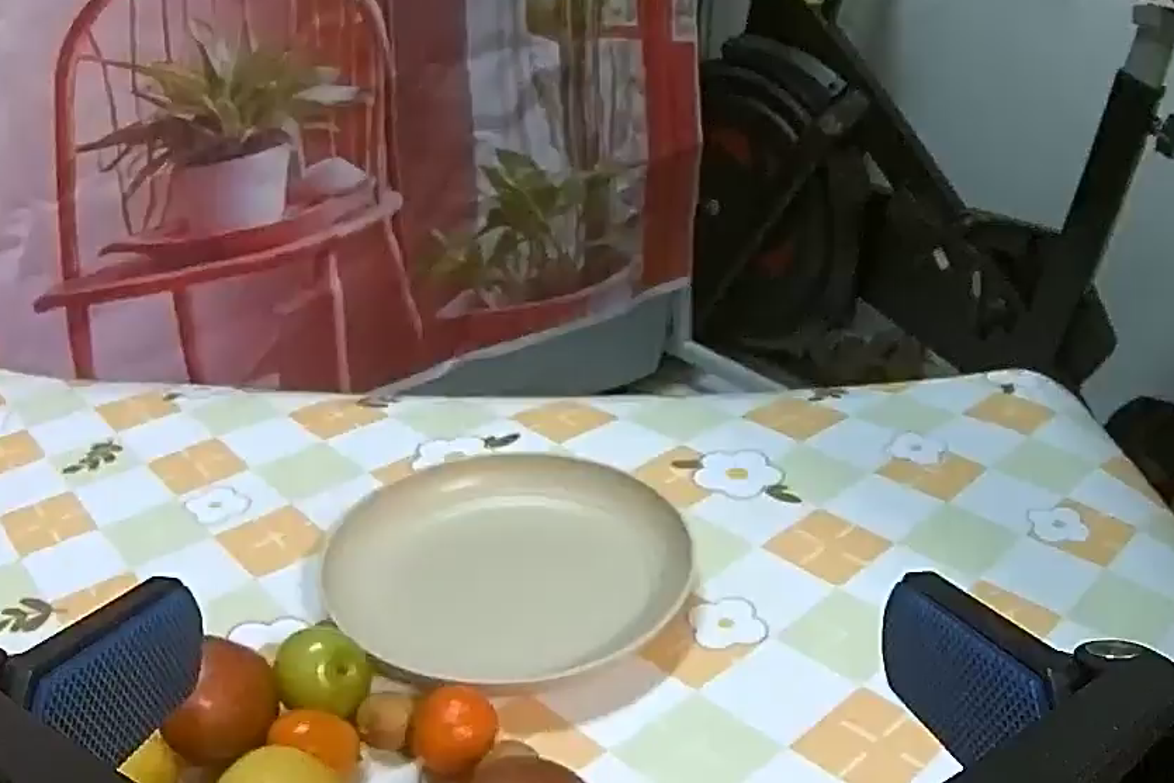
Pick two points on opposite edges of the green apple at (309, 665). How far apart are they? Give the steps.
Real size ≈ 4.4 cm
Opposite edges: (277, 659), (371, 678)
Size in the image = √((371 − 277)² + (678 − 659)²) = 96 px
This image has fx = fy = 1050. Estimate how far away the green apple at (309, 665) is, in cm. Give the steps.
Depth = focal length × real size ÷ size in the image = 1050 × 4.4 ÷ 96 = 48.1 cm
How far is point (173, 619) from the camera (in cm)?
11.8
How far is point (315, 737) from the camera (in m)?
0.42
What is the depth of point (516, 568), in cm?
56.2
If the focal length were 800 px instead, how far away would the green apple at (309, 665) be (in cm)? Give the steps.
Depth = focal length × real size ÷ size in the image = 800 × 4.4 ÷ 96 = 36.7 cm
